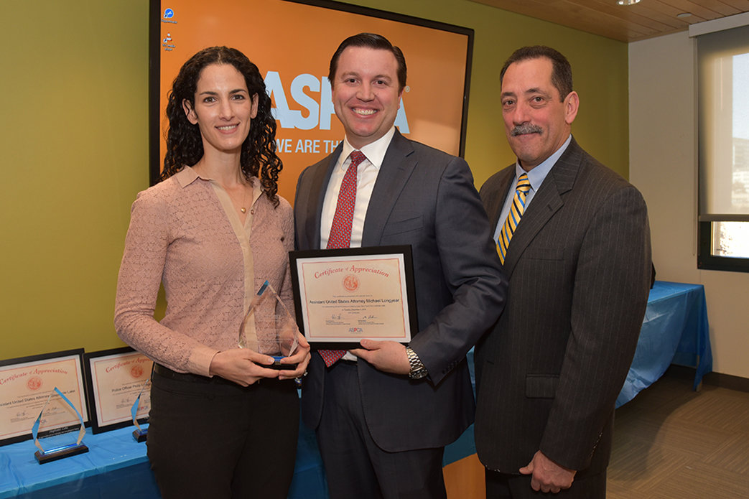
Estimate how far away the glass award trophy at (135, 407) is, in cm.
213.7
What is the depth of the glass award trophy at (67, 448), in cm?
201.6
